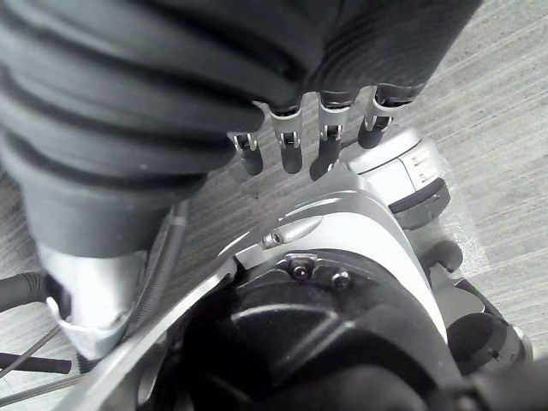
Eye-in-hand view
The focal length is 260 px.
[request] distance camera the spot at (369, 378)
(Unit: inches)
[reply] Roughly 2.6 in.
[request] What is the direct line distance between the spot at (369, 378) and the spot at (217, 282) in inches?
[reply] Somewhere around 1.8 in.
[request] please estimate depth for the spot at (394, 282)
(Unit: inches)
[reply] Maybe 3.6 in.
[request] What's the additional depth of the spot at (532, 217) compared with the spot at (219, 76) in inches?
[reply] Around 17.6 in deeper.
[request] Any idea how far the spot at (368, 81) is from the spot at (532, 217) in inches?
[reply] I'd say 24.6 in.
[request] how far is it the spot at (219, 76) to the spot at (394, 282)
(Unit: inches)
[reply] ~3.4 in
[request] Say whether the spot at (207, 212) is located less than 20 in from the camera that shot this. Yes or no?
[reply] No
